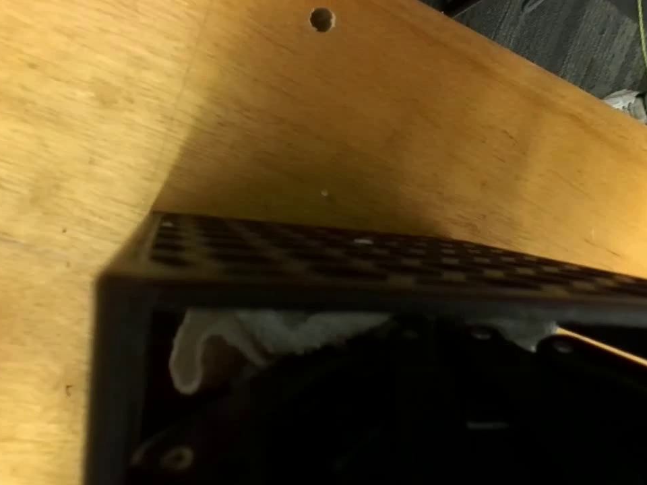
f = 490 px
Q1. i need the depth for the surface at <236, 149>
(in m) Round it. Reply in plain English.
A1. The estimated depth of the surface at <236, 149> from the camera is 0.19 m.

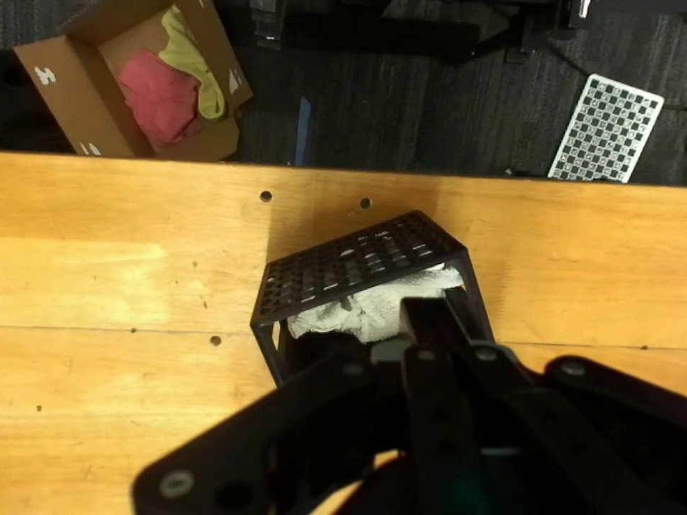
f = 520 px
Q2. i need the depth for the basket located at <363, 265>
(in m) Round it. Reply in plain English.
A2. The estimated depth of the basket located at <363, 265> from the camera is 0.33 m.

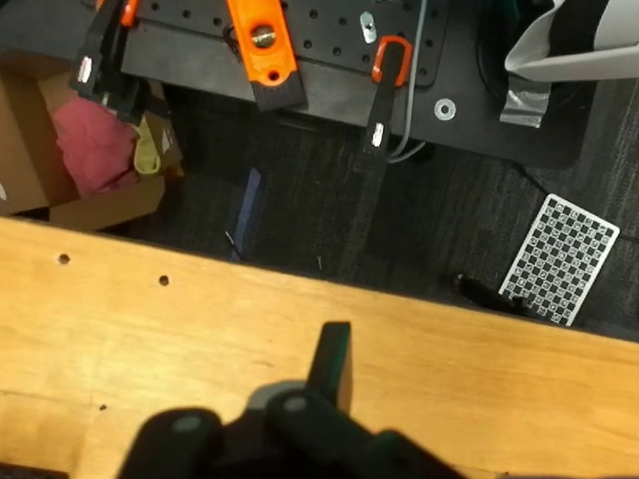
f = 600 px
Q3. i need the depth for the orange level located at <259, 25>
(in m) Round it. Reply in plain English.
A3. The estimated depth of the orange level located at <259, 25> from the camera is 0.52 m.

